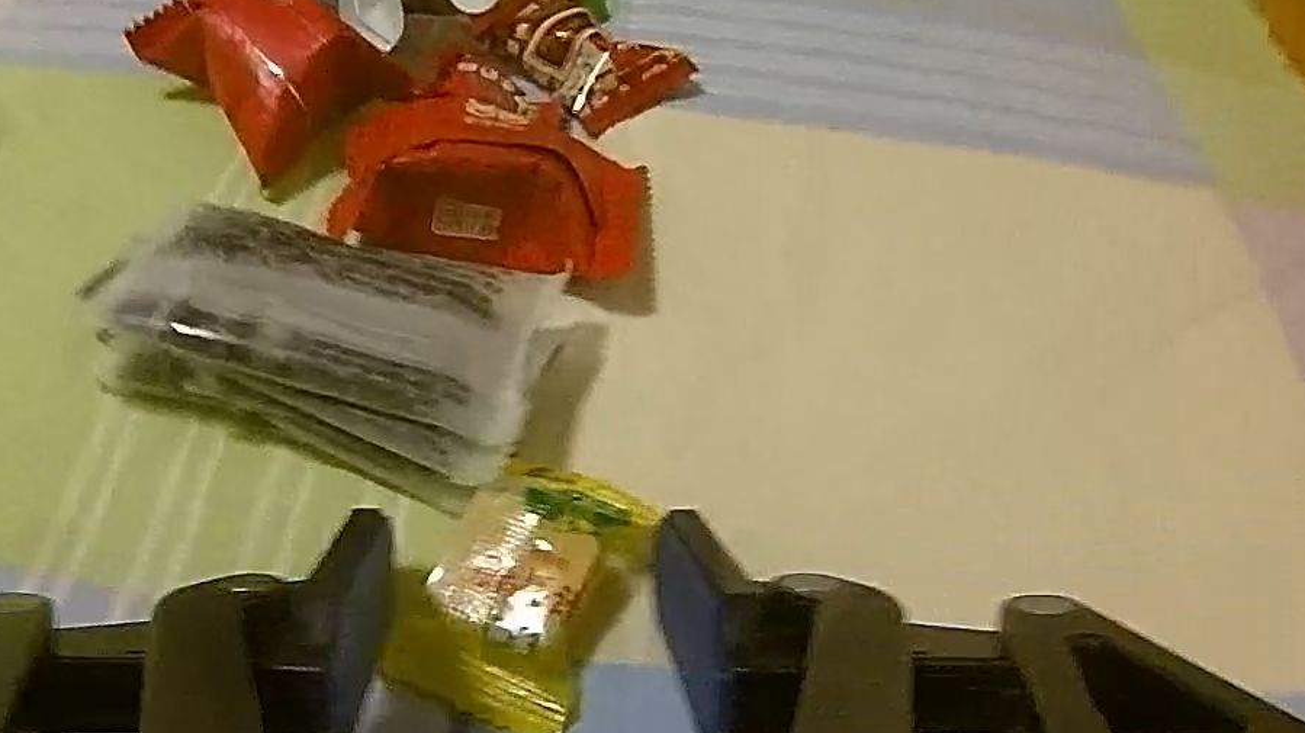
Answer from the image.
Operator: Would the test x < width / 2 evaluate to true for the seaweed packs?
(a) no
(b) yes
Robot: (b) yes
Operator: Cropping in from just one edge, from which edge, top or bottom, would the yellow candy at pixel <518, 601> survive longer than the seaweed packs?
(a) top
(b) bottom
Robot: (a) top
